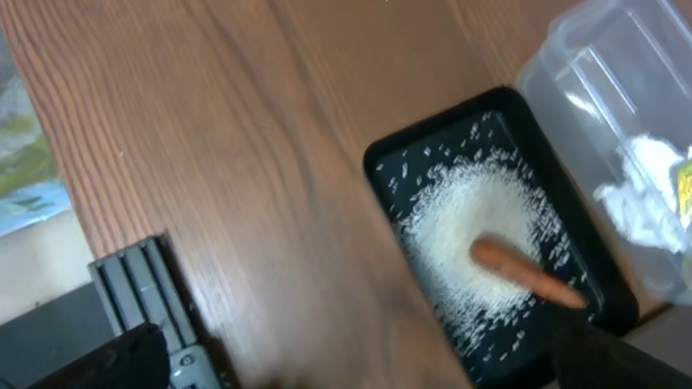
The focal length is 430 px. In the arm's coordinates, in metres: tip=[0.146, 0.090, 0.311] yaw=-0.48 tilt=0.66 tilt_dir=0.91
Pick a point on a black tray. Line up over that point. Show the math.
Black tray: at (507, 379)
Where the gripper would land: (310, 291)
Error right in the picture ≈ 0.192 m
Error up in the picture ≈ -0.083 m
Picture right, in the arm's axes = (cos(yaw), sin(yaw)) = (cos(-0.48), sin(-0.48)) = (0.887, -0.462)
Picture up, in the arm's axes = (-sin(yaw), cos(yaw)) = (0.462, 0.887)
Move = error right · picture right + error up · picture up = 0.192 · (0.887, -0.462) + (-0.083) · (0.462, 0.887) = (0.132, -0.162) m
Goal = tip + move = (0.146, 0.090) + (0.132, -0.162) = (0.278, -0.072) m
Distance to move = √(0.132² + (-0.162)²) = 0.209 m
Lined up already (within 0.02 m)? 0.209 ≥ 0.02, so no
